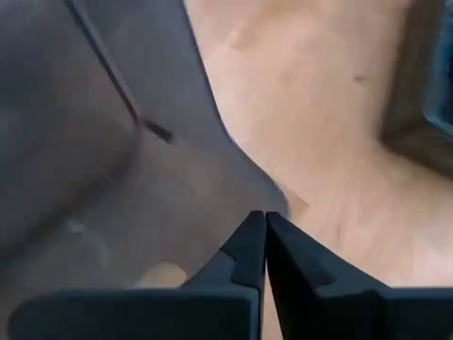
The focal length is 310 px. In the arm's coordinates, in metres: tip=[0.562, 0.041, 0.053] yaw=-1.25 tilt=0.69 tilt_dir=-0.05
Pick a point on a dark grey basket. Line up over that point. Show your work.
Dark grey basket: pixel (214, 204)
Where the gripper would land: (228, 237)
Error right in the image: about -0.008 m
Error up in the image: about 0.016 m
Image right, in the arm's axes = (cos(yaw), sin(yaw)) = (cos(-1.25), sin(-1.25)) = (0.315, -0.949)
Image up, in the arm's axes = (-sin(yaw), cos(yaw)) = (0.949, 0.315)
Move = error right * image right + error up * image up = -0.008 * (0.315, -0.949) + 0.016 * (0.949, 0.315) = (0.013, 0.013) m
Goal = tip + move = (0.562, 0.041) + (0.013, 0.013) = (0.575, 0.054) m
Length of the move = sqrt(0.013^2 + 0.013^2) = 0.018 m
Already lined up (within 0.02 m)? 0.018 < 0.02, so yes
